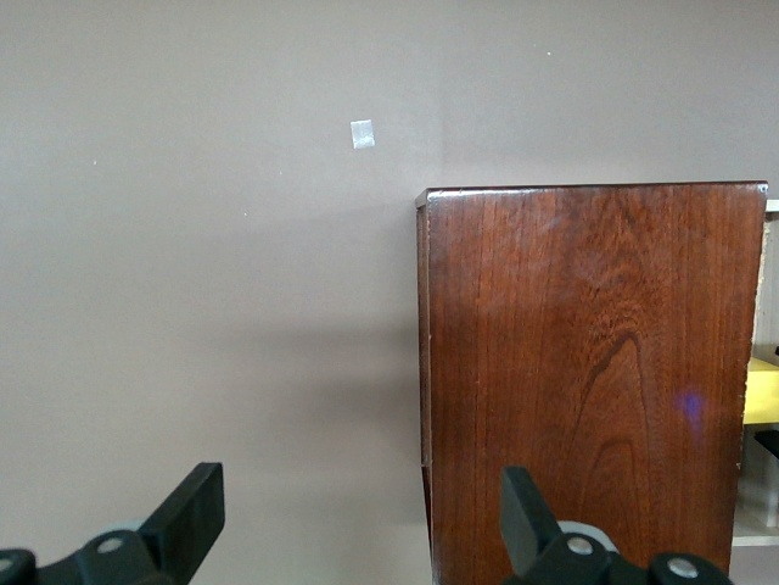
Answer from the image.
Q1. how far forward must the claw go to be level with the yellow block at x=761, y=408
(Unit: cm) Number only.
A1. 25.1

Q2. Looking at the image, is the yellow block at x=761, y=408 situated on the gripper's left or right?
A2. right

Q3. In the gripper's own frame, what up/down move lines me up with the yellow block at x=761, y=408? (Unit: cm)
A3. down by 5.9

